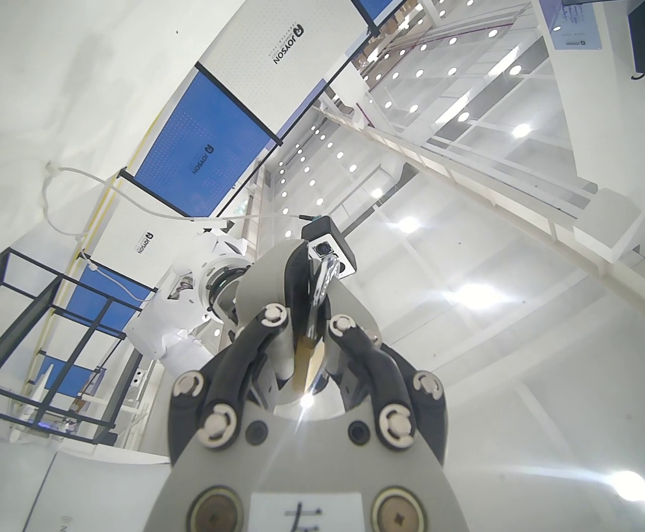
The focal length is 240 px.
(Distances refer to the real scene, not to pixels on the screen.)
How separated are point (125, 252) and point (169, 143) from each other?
1.861 meters

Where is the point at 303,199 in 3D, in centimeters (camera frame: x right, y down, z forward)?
(-58.9, -391.1, 1412.8)

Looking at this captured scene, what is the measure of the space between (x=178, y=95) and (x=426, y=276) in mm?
7976

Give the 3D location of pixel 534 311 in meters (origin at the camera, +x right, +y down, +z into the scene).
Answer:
(5.170, 1.045, 5.362)

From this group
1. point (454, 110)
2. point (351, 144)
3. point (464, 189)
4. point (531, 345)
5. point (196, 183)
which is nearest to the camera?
point (196, 183)

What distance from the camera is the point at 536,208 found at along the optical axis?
5115 mm

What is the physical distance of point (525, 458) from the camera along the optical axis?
4.550m

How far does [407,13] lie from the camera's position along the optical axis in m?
11.180

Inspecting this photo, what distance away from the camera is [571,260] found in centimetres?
490.7

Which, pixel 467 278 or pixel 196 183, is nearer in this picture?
pixel 196 183

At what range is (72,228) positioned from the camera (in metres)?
2.665

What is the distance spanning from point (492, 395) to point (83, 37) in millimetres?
7592

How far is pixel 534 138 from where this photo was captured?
692.1 centimetres

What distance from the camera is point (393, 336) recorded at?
812.4 cm

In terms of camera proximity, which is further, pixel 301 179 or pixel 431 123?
pixel 301 179

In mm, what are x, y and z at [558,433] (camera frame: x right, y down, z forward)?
(4906, 3343, 4290)

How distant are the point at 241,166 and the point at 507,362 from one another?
694.5 cm

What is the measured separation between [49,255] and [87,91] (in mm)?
3517

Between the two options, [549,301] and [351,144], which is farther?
[351,144]

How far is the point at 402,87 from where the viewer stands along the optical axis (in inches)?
459.41

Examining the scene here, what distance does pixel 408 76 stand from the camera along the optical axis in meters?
11.625

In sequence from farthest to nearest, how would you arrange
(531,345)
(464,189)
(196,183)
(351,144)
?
(351,144), (464,189), (531,345), (196,183)

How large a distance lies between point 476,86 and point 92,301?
13555 mm
